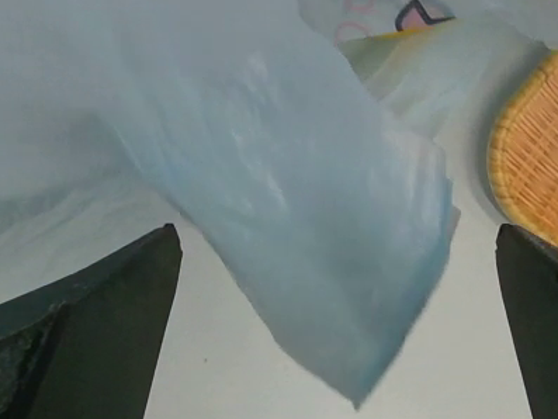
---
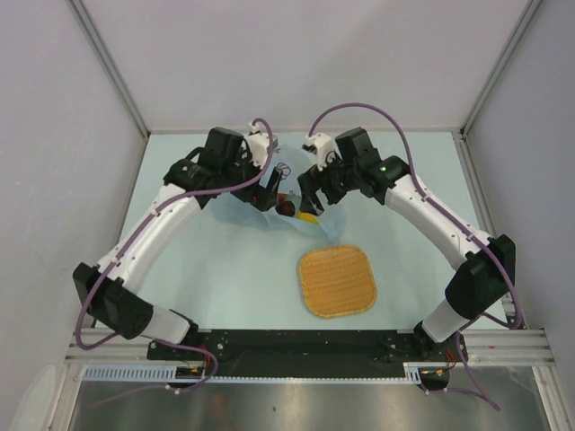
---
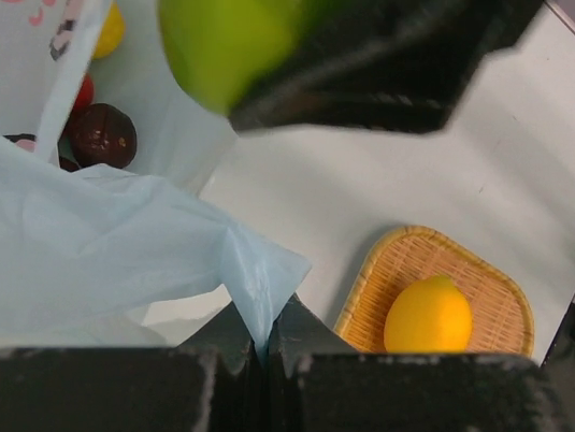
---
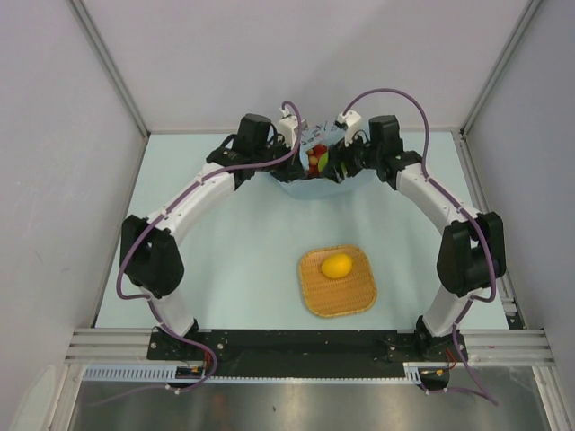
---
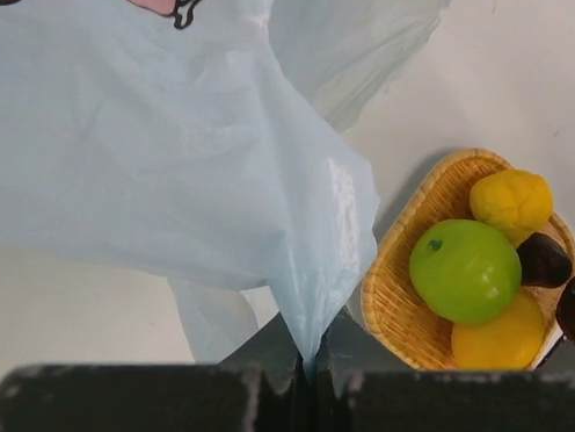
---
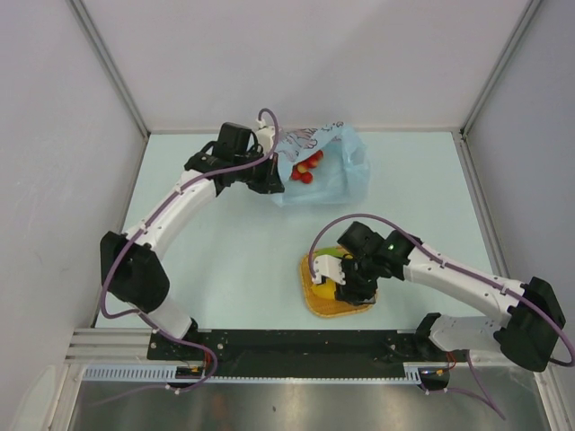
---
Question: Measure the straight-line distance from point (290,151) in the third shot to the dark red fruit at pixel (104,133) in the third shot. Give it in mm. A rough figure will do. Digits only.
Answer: 163

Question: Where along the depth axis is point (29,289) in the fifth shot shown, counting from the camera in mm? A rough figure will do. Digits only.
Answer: 303

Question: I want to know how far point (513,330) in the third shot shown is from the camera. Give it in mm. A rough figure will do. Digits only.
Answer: 424

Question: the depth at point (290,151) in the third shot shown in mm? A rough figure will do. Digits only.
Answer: 392

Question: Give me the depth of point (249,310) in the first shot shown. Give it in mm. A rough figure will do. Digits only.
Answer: 391

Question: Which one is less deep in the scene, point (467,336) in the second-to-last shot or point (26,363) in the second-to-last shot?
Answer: point (26,363) in the second-to-last shot

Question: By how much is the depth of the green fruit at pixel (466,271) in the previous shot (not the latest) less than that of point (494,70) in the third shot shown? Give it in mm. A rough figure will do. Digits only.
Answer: 177

